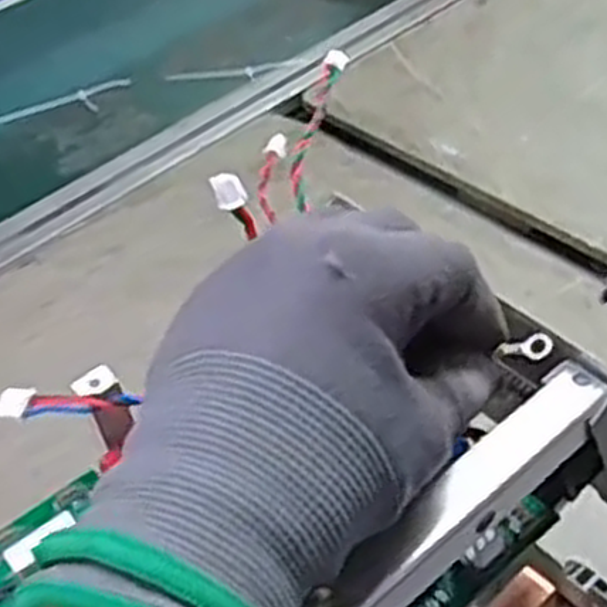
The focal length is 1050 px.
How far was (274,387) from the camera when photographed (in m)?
0.242

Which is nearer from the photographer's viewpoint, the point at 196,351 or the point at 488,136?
the point at 196,351

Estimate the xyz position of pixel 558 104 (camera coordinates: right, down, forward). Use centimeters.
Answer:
(20.2, -15.8, 80.9)

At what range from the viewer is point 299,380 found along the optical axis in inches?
9.51

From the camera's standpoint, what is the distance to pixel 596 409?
11.92 inches

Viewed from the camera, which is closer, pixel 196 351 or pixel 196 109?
pixel 196 351

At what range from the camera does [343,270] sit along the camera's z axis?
0.246 meters

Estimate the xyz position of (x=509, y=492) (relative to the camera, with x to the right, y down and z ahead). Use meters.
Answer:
(0.058, 0.053, 0.297)

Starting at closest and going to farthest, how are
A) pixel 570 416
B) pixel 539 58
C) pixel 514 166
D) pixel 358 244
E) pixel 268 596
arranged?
1. pixel 268 596
2. pixel 358 244
3. pixel 570 416
4. pixel 514 166
5. pixel 539 58

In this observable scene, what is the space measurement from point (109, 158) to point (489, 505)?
0.629 meters

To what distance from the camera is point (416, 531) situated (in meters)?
0.286

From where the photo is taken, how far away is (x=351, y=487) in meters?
0.245

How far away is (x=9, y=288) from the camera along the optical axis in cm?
74.3

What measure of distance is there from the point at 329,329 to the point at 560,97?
632mm

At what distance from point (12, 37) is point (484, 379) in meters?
0.816

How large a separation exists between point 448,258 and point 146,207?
1.753 ft

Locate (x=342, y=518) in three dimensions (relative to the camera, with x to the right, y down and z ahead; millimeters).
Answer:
(9, 49, 245)

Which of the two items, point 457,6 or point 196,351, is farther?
point 457,6

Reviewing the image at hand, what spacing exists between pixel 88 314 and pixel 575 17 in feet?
1.678

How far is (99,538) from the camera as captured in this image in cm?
23.1

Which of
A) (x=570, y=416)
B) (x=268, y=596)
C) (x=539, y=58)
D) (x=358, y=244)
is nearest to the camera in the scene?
(x=268, y=596)

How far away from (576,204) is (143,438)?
52.2 cm

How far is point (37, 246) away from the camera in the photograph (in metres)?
0.774
